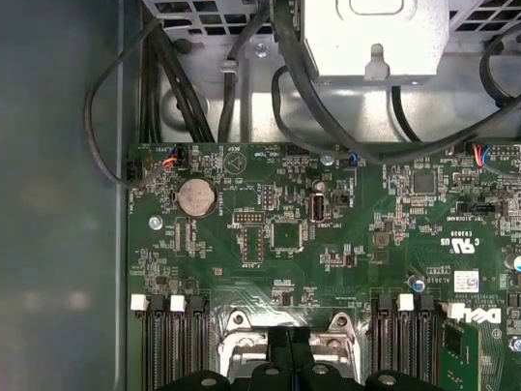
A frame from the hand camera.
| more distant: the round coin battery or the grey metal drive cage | The round coin battery. |
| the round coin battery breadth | 2.1cm. |
